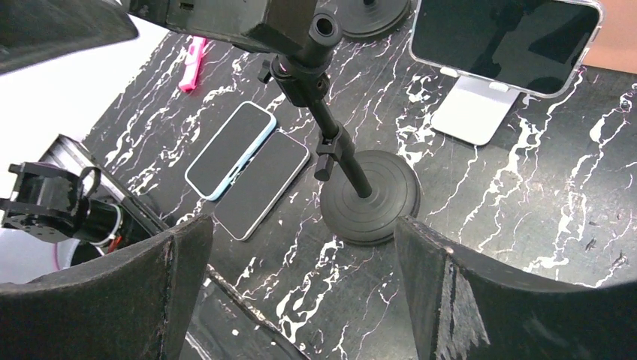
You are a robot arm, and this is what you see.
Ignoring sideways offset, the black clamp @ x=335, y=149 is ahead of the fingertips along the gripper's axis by 88 mm.
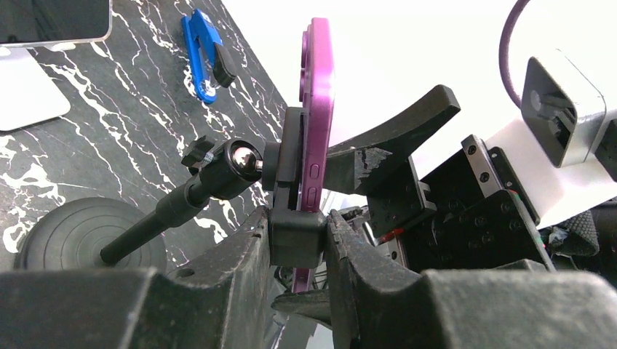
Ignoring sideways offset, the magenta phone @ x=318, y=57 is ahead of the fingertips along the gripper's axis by 20 mm.
